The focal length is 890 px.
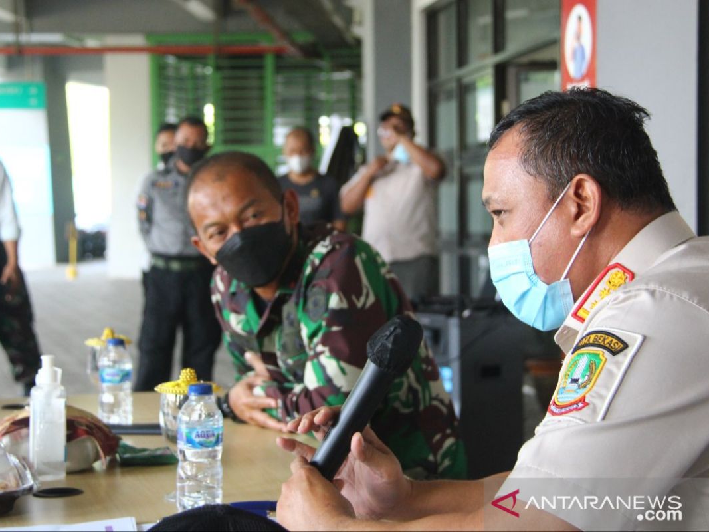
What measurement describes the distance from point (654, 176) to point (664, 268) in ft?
0.55

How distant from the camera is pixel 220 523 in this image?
81 centimetres

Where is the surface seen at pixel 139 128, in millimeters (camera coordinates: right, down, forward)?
(-3153, -2019, 13052)

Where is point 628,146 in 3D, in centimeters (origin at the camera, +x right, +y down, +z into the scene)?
(36, -16, 118)

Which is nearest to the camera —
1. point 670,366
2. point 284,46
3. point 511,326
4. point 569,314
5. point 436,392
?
point 670,366

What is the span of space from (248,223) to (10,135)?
35.5 feet

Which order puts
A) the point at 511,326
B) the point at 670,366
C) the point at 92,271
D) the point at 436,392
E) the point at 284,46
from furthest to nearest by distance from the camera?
the point at 92,271, the point at 284,46, the point at 511,326, the point at 436,392, the point at 670,366

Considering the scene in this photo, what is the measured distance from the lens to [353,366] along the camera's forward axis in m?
1.90

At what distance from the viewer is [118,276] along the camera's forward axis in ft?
44.8

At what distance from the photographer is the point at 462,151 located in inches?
291

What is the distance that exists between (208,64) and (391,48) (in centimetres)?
529

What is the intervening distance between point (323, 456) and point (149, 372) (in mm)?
3716

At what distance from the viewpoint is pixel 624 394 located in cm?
94

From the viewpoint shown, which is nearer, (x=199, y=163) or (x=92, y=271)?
(x=199, y=163)

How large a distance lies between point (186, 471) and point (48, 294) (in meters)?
11.2

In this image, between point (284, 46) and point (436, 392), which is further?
point (284, 46)

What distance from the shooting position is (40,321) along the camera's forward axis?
374 inches

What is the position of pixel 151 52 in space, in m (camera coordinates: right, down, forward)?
(-2.85, -2.98, 12.47)

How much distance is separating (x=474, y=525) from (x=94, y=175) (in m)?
18.7

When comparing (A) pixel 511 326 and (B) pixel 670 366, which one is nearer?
(B) pixel 670 366

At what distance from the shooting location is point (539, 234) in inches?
48.8

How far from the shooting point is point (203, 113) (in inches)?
496

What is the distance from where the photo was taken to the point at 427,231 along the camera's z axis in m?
5.45
